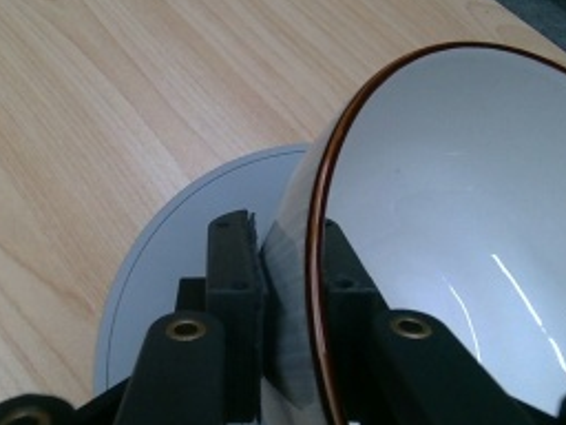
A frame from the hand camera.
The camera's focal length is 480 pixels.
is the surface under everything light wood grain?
yes, light wood grain
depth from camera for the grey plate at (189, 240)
The camera is 15.9 centimetres from the grey plate at (189, 240).
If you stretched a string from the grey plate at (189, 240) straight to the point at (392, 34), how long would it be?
14.5 centimetres or so.
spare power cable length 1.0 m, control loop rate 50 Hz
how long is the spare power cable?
1.0 m
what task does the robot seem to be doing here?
Looks like it's moving a bowl onto or off a flat grey disc.
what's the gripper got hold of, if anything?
It's gripping the brown-rimmed edge of a white bowl.
